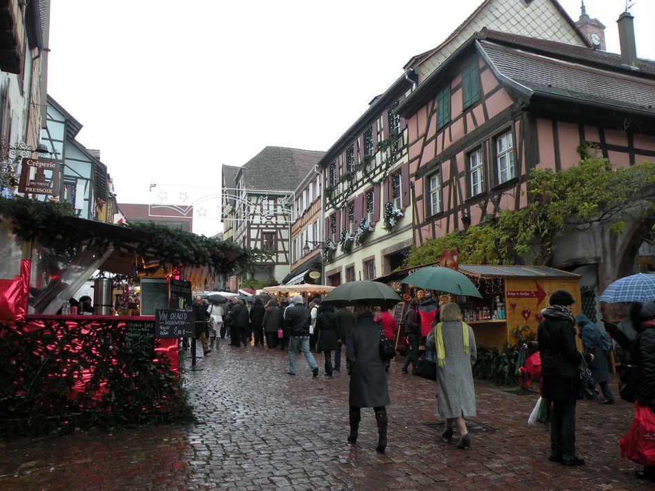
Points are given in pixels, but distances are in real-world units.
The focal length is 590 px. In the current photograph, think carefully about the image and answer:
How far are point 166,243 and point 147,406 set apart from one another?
2077 millimetres

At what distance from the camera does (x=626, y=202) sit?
38.0ft

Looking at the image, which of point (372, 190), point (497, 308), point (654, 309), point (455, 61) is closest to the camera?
point (654, 309)

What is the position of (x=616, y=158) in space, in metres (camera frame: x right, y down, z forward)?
(7.06, -2.12, 14.56)

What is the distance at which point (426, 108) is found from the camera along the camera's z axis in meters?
19.4

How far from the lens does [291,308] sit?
39.7 feet

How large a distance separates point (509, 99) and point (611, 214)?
14.0ft

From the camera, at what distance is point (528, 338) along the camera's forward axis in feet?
36.8

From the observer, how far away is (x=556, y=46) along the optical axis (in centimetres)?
2055

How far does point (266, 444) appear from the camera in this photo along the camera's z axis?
6.15 metres

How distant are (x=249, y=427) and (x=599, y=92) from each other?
13.4 m

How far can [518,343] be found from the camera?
11.2m

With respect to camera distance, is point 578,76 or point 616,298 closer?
point 616,298

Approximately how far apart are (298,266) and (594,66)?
22.8 m

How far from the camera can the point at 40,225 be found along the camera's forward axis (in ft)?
23.7

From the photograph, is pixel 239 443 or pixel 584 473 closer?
pixel 584 473

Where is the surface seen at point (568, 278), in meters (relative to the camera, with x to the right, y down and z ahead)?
(4.78, 0.65, 11.84)

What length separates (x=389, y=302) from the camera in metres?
7.28

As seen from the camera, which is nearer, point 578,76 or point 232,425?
point 232,425

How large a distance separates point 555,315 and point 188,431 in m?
4.15

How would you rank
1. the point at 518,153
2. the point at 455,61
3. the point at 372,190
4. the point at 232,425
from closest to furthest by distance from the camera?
the point at 232,425 → the point at 518,153 → the point at 455,61 → the point at 372,190

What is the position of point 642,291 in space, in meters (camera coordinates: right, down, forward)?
(3.12, 0.45, 5.92)

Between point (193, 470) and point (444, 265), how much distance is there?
7.72 metres
